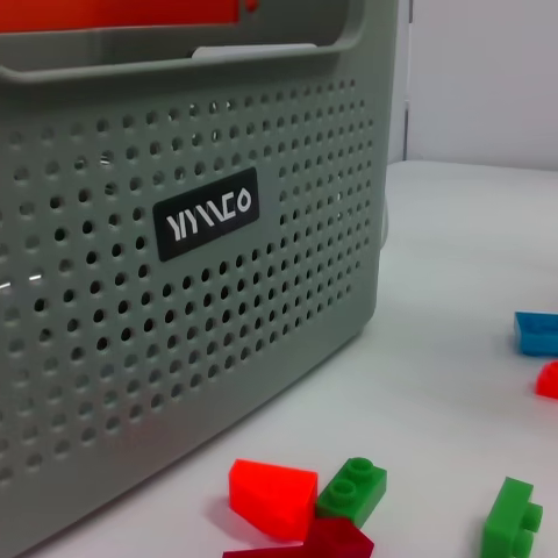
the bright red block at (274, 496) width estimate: 23mm.
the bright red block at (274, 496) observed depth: 250mm.
